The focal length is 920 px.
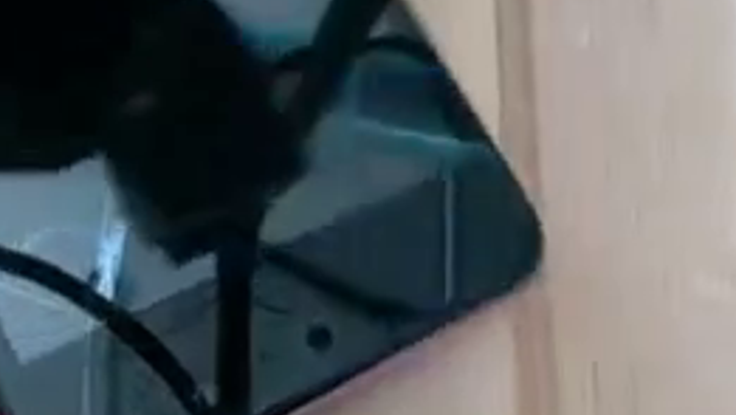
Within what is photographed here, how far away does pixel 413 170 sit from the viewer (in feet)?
0.40

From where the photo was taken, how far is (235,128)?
11.6cm

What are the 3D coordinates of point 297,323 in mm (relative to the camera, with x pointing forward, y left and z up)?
(109, 9, -14)

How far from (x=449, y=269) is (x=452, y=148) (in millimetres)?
17

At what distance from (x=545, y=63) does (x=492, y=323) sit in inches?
1.61

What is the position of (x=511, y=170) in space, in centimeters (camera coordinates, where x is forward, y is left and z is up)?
(13.1, -2.0, 0.5)

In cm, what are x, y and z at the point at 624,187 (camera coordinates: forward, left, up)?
(13.6, -3.6, 0.2)

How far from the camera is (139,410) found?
99mm

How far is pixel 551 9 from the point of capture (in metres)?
0.14

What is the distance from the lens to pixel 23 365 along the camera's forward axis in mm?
98

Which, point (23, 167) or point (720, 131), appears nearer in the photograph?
point (23, 167)

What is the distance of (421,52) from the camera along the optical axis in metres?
0.13

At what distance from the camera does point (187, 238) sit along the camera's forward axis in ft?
0.36

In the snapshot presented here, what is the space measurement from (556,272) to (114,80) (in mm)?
64

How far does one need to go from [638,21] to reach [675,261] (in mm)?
38

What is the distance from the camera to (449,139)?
12.6cm

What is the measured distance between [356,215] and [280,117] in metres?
0.02

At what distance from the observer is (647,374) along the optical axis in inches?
4.94

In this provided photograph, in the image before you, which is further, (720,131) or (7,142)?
(720,131)
